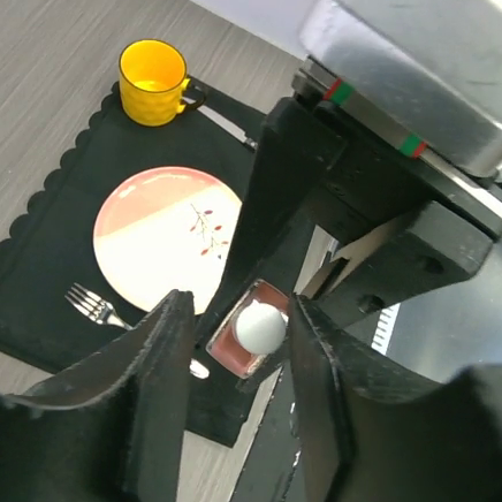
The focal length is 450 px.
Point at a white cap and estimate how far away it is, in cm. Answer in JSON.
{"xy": [260, 324], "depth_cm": 13.6}
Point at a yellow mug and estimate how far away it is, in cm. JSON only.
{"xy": [154, 80], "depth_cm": 63.7}
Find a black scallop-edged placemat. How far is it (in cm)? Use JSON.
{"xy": [20, 313], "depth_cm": 52.7}
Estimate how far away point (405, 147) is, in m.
0.12
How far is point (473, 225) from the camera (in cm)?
11.9
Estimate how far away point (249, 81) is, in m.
0.74
